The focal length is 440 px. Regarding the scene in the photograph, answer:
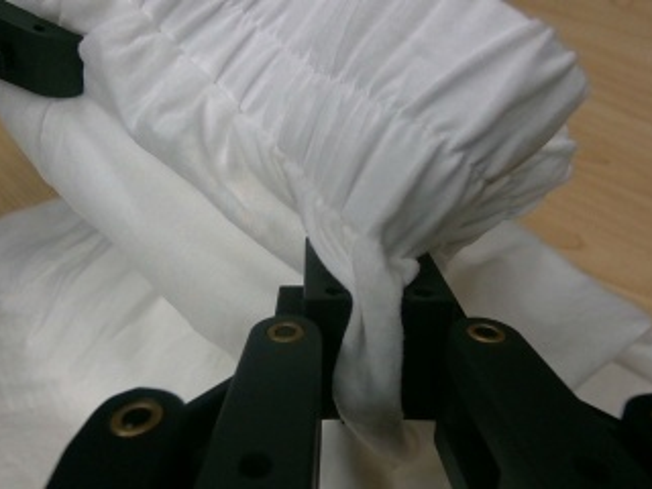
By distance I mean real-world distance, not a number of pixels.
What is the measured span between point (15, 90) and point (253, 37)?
9.2 centimetres

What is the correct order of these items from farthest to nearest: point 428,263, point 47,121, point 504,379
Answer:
point 47,121
point 428,263
point 504,379

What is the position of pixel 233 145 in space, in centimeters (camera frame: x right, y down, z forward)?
(-2.2, -2.3, 10.3)

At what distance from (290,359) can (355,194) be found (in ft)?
0.11

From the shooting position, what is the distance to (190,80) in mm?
111

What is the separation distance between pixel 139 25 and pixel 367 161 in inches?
3.16

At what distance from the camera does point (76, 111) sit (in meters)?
0.13

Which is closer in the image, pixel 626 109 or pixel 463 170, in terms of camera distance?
pixel 463 170

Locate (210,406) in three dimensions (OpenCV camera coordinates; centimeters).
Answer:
(-1.7, 2.4, 6.4)

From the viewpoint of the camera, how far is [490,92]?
76 millimetres

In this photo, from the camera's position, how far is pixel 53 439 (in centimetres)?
18.6

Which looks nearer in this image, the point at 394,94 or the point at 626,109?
the point at 394,94

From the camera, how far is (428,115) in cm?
7.8

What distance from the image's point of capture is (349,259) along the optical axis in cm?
8.3

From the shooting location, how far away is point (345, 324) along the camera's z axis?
0.08 metres

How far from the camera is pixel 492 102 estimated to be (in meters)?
0.08

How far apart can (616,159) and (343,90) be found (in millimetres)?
246
